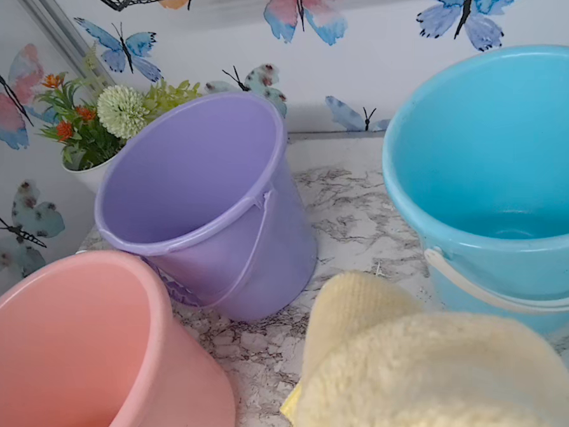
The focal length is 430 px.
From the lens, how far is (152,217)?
0.511m

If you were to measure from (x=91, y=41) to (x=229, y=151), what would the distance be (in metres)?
0.407

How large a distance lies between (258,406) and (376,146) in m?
0.388

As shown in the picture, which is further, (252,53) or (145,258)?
(252,53)

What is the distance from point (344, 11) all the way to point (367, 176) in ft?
0.652

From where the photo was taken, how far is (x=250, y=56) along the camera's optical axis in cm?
69.5

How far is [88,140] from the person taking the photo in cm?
66.1

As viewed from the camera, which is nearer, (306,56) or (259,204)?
(259,204)

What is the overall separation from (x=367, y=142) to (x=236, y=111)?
232 mm

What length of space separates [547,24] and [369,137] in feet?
0.901

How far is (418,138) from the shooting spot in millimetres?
379

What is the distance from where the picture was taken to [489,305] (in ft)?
1.138

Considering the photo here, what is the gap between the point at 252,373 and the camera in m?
0.486

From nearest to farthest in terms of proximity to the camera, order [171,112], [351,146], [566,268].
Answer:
[566,268] → [171,112] → [351,146]

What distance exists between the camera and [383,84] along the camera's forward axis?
0.633m

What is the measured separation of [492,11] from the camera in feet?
1.661

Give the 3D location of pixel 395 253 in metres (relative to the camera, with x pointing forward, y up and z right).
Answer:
(0.514, -0.047, 0.140)

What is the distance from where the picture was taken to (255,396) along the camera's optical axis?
0.465 m

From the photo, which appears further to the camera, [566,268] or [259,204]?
[259,204]

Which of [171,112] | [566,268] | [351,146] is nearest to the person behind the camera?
[566,268]

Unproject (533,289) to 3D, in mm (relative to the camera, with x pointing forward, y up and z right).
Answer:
(290, -52, 186)

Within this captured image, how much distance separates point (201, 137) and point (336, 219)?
0.195 m

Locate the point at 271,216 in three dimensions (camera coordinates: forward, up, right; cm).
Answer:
(39.9, -0.4, -0.9)
